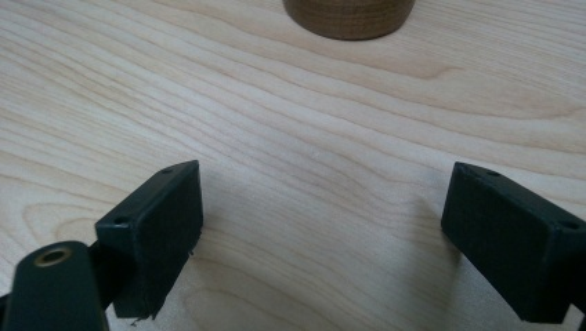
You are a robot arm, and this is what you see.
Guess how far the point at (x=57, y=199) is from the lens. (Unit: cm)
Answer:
It's roughly 10.6 cm from the lens.
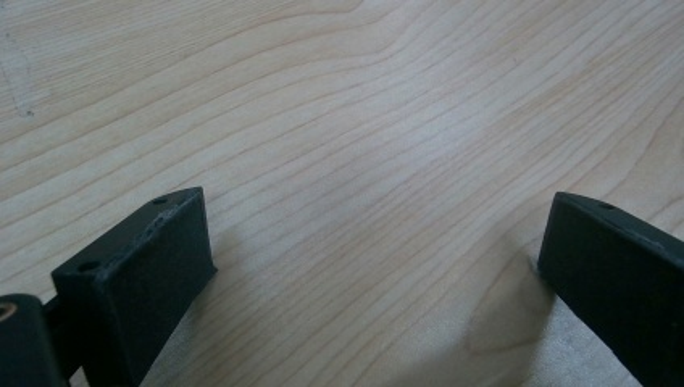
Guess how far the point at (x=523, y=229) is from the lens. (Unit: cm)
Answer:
It's roughly 10.4 cm from the lens.
